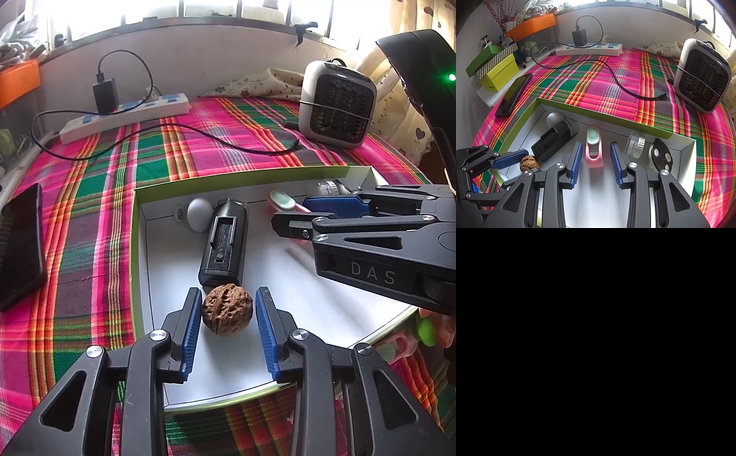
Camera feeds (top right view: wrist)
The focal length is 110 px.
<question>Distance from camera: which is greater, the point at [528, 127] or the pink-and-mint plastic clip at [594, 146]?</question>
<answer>point at [528, 127]</answer>
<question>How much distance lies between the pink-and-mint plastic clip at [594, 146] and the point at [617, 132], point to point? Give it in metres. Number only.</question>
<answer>0.040</answer>
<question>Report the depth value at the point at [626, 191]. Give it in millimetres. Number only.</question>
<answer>97</answer>
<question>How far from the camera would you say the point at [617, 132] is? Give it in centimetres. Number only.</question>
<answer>13.9</answer>
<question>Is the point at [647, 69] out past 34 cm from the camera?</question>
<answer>no</answer>
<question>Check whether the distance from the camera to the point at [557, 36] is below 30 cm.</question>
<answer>no</answer>
